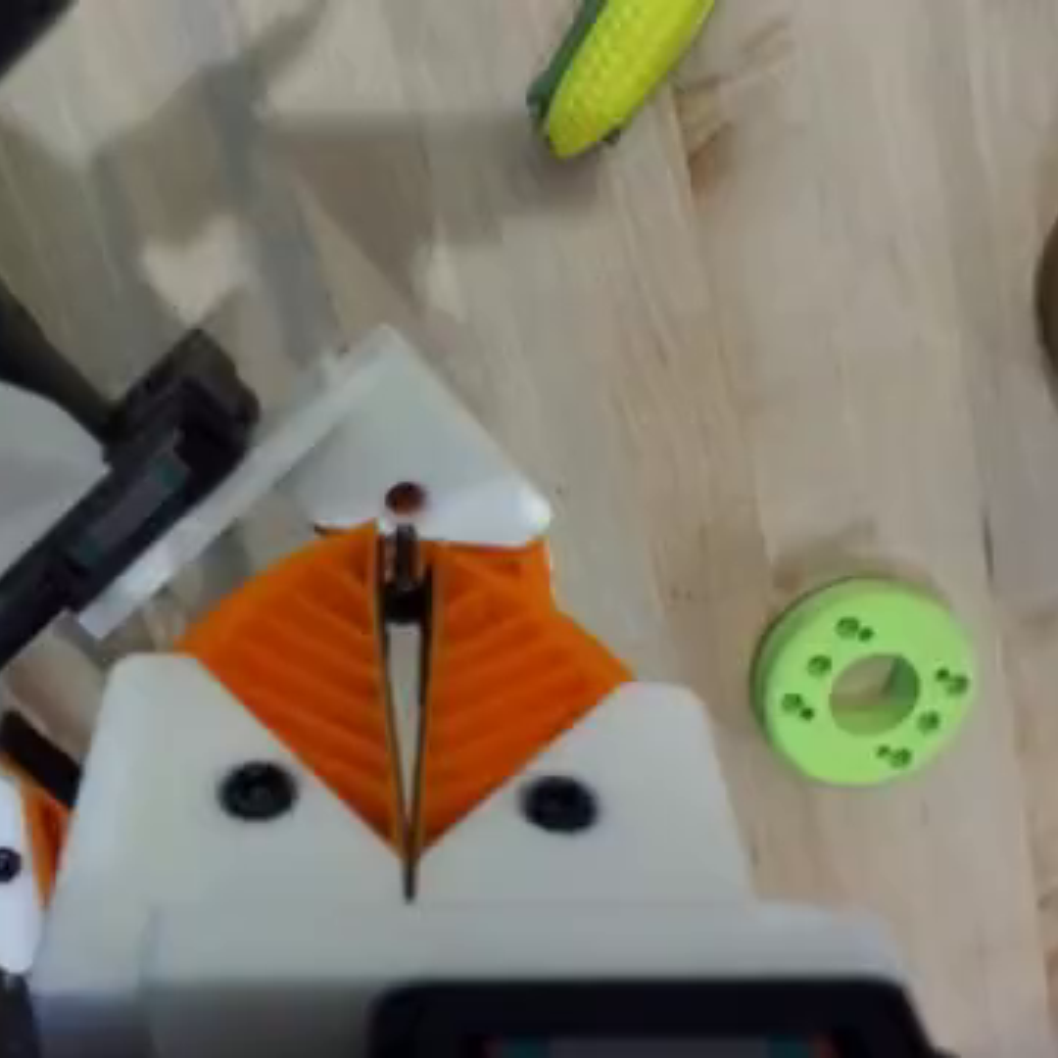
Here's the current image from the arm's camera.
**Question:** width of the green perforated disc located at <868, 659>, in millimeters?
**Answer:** Looks like 92mm.

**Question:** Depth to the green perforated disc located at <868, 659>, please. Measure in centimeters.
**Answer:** Estimated at 45.6cm.

